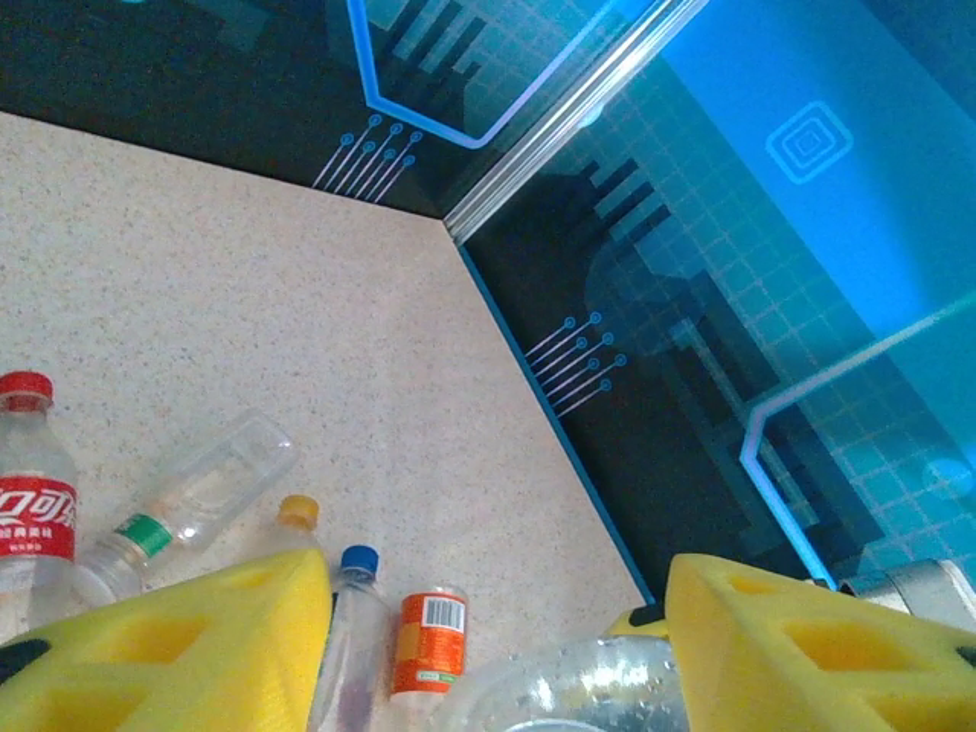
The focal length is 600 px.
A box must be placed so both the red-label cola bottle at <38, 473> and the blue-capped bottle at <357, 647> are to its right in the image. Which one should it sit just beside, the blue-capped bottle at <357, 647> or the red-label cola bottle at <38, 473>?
the red-label cola bottle
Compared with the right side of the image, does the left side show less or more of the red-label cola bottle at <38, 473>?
more
